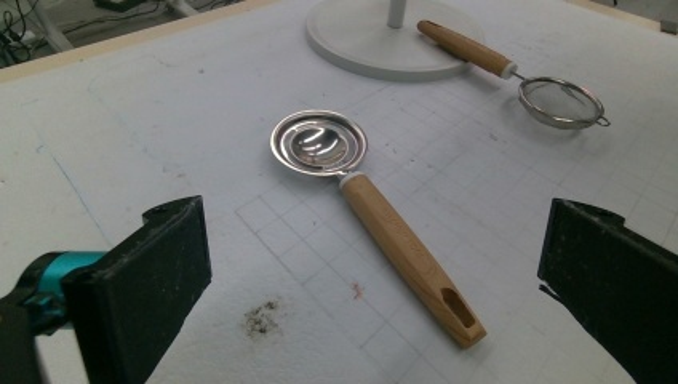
Tell me the distance between the camera and point (296, 308). Tell me briefly.
It's 19.3 centimeters away.

Tell me the distance between the camera and point (411, 56). Tell me briefly.
It's 36.2 centimeters away.

Tell me the distance between the camera and point (191, 29). Tell me briefly.
It's 39.9 centimeters away.

Tell me the distance between the camera and point (594, 261). Tell me briefly.
It's 7.5 centimeters away.

